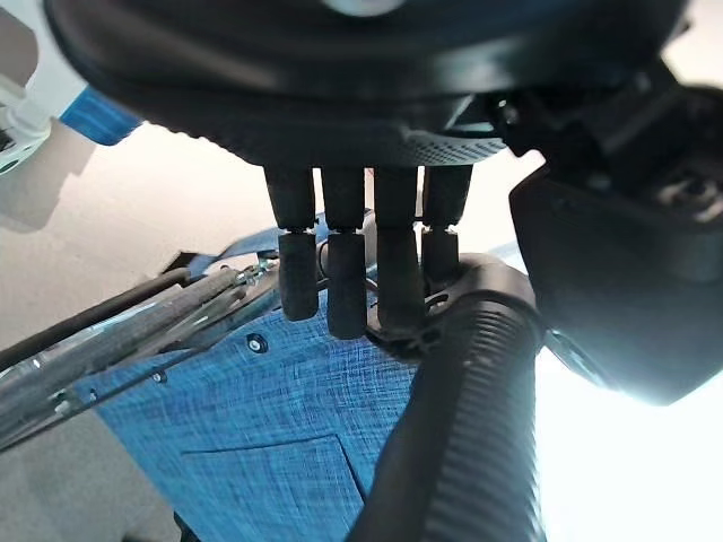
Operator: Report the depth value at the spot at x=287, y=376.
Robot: Close to 0.241 m.
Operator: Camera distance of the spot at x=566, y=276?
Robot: Somewhere near 0.071 m.
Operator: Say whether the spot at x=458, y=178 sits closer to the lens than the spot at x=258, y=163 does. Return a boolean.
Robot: False
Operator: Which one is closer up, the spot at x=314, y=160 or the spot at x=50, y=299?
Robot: The spot at x=314, y=160, I think.
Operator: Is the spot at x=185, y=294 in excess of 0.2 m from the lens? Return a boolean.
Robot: True
